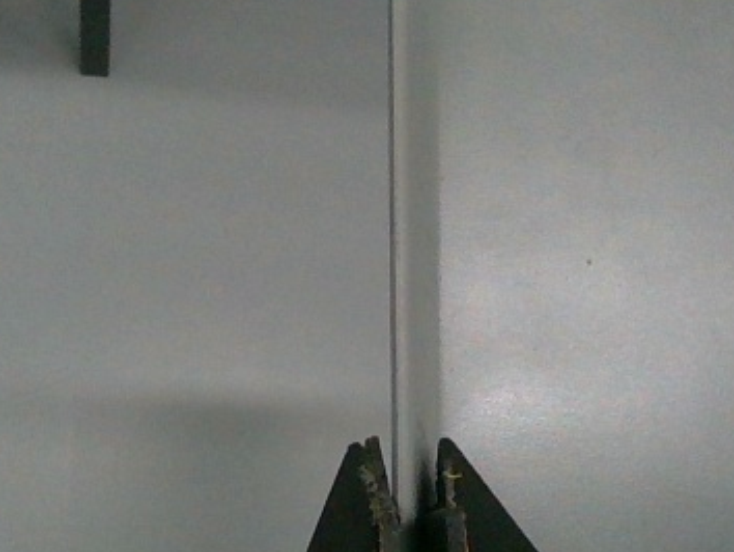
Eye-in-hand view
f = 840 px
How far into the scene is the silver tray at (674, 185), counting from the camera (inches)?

Approximately 6.8 inches.

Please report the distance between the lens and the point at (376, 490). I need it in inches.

Approximately 3.4 inches.

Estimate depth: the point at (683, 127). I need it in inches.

Approximately 6.3 inches.

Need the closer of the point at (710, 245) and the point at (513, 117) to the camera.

The point at (513, 117).

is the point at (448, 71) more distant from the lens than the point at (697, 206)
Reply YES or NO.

NO.

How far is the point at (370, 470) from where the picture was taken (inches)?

Approximately 3.5 inches.

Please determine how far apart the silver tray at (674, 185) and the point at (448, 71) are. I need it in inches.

Approximately 2.4 inches.

